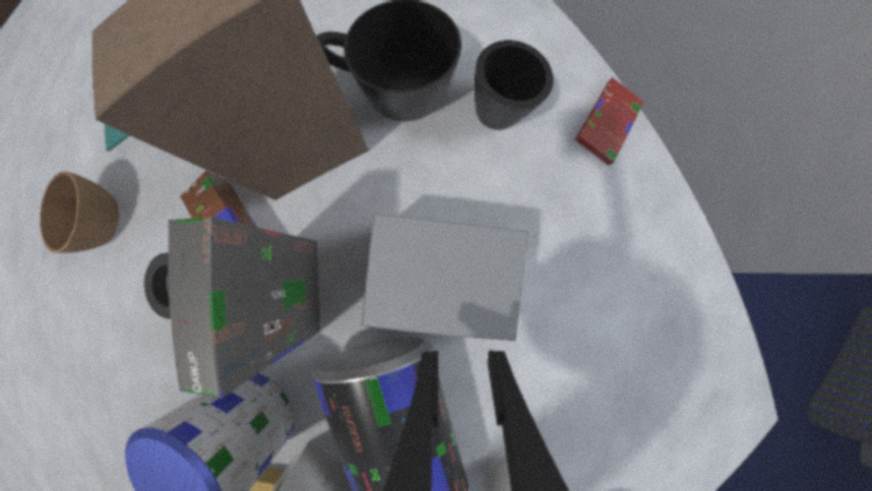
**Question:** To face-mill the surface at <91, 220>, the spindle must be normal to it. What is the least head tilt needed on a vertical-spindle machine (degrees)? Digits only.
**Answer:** 85

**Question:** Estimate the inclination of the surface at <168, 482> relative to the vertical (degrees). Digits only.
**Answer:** 90

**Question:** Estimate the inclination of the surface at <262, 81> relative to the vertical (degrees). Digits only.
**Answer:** 0

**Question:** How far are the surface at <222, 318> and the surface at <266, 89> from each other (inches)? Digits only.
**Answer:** 3

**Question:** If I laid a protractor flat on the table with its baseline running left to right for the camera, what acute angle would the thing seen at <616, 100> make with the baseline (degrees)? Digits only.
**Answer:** 56

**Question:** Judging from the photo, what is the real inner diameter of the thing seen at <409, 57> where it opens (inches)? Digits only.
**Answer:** 3

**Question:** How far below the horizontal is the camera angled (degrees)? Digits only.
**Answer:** 87

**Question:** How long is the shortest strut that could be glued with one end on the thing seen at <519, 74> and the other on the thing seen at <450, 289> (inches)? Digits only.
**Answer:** 3

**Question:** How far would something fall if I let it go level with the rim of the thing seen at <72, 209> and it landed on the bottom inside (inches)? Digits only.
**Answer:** 2

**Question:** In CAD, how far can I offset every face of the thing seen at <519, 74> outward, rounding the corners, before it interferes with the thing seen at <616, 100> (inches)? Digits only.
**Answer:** 2

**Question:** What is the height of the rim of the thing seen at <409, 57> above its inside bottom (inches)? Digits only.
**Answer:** 2

